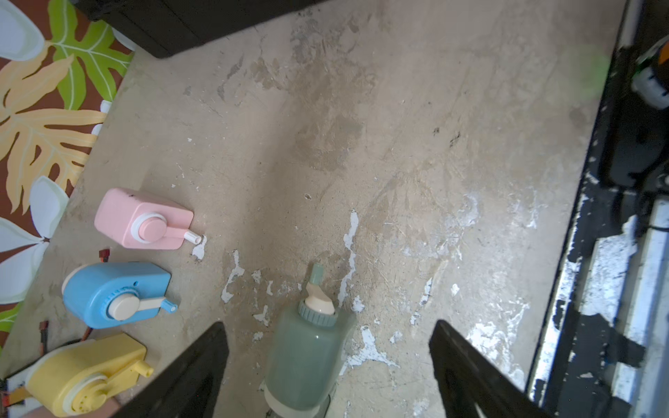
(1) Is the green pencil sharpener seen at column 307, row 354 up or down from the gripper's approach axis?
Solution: Move the gripper down.
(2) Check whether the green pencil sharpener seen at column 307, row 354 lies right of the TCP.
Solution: no
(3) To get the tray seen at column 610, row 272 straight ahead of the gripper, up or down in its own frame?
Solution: It's down.
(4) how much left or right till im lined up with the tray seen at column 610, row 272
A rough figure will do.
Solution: Best guess: 23 centimeters right.
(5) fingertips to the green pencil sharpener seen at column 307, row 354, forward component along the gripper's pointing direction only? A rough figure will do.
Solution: About 5 centimeters along the axis.
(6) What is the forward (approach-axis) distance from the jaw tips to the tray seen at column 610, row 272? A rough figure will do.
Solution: That'd be 9 centimeters.
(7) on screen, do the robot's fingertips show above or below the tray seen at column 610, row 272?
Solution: The robot's fingertips appear below the tray seen at column 610, row 272 in the image.
